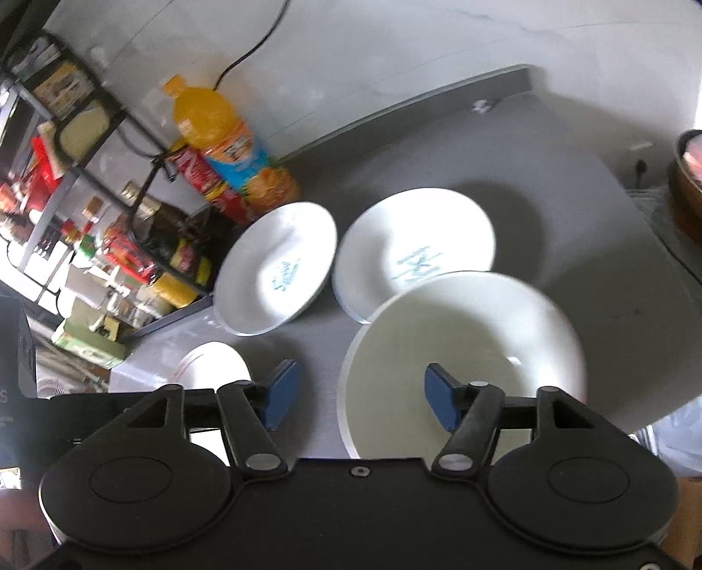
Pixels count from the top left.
How far back from the lens is pixel x=173, y=210?
(a) 1687mm (b) 914mm (c) 3115mm (d) 495mm
Answer: d
Give me the direct distance from pixel x=342, y=27 to pixel x=281, y=126.
(a) 197mm (b) 63mm (c) 348mm (d) 111mm
Answer: a
For the log: distance between pixel x=568, y=101 and pixel x=173, y=210?
(a) 763mm (b) 355mm
Answer: a
distance camera pixel x=281, y=126
(a) 483mm (b) 283mm
Answer: a
Report the depth difference of pixel x=182, y=190 with respect to pixel x=577, y=243.
(a) 248mm (b) 170mm
Answer: a
Depth estimate for pixel x=93, y=384, please.
(a) 225mm (b) 1148mm (c) 667mm (d) 388mm
Answer: b
Which of pixel x=342, y=27 and pixel x=568, y=101 is the camera farther from?
(a) pixel x=568, y=101 (b) pixel x=342, y=27
Answer: a
Find the distance between pixel x=182, y=190 and pixel x=577, y=243.
(a) 1231mm (b) 644mm
Answer: b
